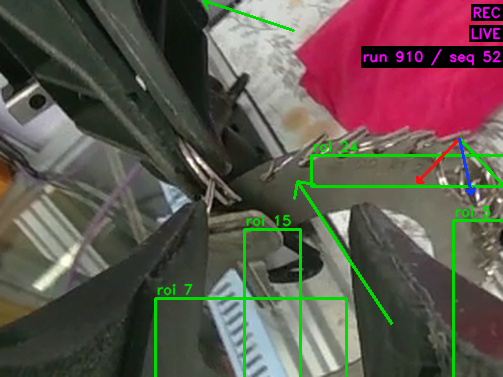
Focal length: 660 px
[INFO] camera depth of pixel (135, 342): 0.084 m
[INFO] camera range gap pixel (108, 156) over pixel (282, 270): 0.621 m
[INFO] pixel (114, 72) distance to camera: 0.170 m
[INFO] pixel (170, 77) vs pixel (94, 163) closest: pixel (170, 77)
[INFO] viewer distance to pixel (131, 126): 0.169 m
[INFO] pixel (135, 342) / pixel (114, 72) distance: 0.101 m
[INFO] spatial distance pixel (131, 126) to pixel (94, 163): 0.666 m
